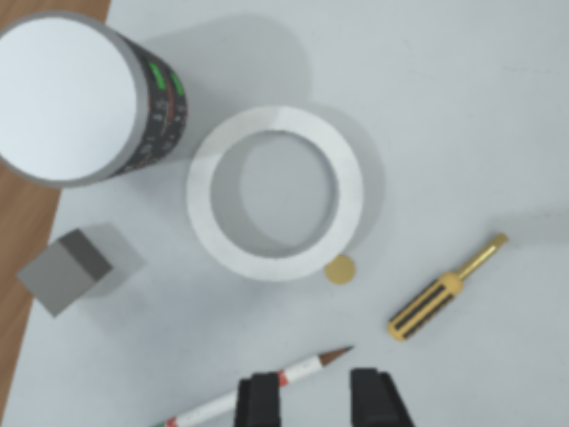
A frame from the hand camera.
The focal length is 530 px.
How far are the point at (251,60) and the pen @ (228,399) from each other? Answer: approx. 21.4 cm
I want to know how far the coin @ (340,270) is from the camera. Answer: approx. 34.2 cm
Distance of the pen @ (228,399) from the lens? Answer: approx. 34.7 cm
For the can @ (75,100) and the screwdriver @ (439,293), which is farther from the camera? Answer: the screwdriver
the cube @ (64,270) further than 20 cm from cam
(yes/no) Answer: yes
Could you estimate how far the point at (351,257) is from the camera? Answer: approx. 34.3 cm
